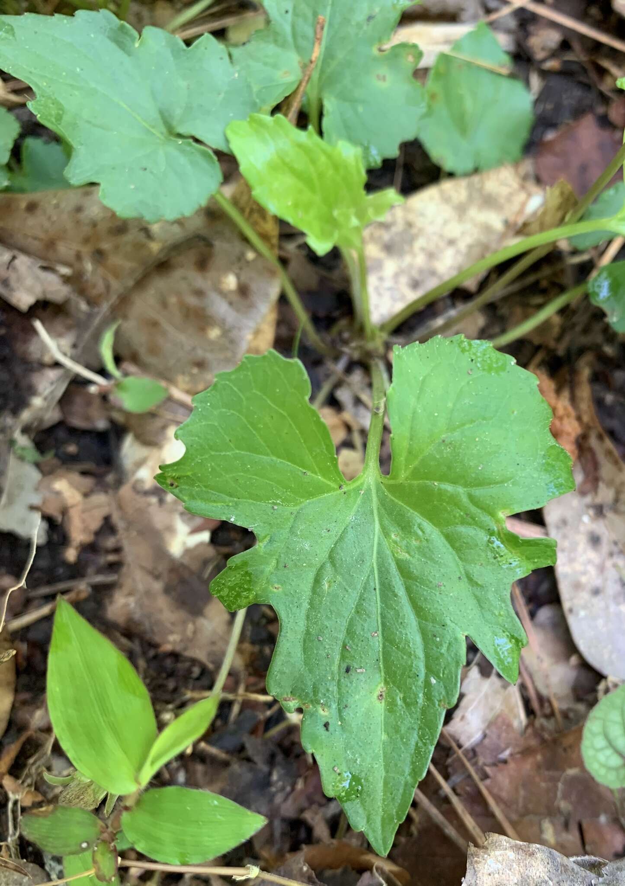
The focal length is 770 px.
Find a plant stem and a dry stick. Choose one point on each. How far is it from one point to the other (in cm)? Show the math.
Plant stem: pixel (501, 258), depth: about 12.7 cm
Dry stick: pixel (536, 649), depth: about 14.0 cm
Offset across the image: about 6.8 cm
Depth offset = 14.0 - 12.7 = 1.3 cm
Total distance = sqrt(offset across the image^2 + depth offset^2) = sqrt(6.8^2 + 1.3^2) = 6.9 cm
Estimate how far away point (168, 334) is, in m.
0.142
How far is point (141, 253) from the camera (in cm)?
14.0
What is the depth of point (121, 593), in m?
0.135
